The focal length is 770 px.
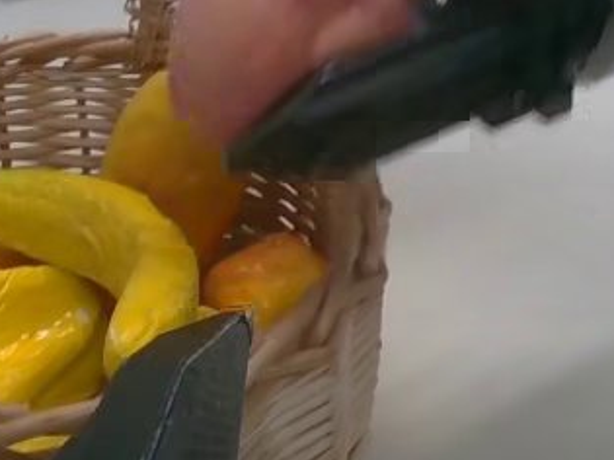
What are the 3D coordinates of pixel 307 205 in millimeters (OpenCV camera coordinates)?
(0, -8, 277)

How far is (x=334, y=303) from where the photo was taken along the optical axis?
0.628ft

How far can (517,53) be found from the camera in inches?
7.03

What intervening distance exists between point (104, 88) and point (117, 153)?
56 millimetres

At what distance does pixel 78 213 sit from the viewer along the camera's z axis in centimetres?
26.2

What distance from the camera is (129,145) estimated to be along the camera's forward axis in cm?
28.9

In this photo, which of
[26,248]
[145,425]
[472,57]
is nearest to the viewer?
[145,425]

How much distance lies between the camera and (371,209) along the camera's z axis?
20.2cm

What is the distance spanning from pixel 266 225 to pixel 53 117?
107mm

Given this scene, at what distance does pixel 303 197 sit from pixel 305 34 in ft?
0.34

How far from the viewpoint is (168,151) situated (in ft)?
0.94

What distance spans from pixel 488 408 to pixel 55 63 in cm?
22.4

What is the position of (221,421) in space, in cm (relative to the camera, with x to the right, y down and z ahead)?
(-1.0, 2.2, 8.7)

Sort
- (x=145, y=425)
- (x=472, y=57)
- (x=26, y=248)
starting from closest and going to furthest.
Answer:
(x=145, y=425) < (x=472, y=57) < (x=26, y=248)

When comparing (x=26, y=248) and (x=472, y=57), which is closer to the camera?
(x=472, y=57)

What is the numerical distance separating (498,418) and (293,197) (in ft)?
0.38

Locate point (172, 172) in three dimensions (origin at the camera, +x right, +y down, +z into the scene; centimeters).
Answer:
(-4.8, -2.0, 28.6)

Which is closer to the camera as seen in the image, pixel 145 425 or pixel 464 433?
pixel 145 425

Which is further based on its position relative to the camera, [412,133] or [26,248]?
[26,248]

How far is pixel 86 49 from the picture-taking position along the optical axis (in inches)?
12.89

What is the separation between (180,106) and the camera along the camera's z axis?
199mm

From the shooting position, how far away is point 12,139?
0.34 meters

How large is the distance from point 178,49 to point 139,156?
101 millimetres
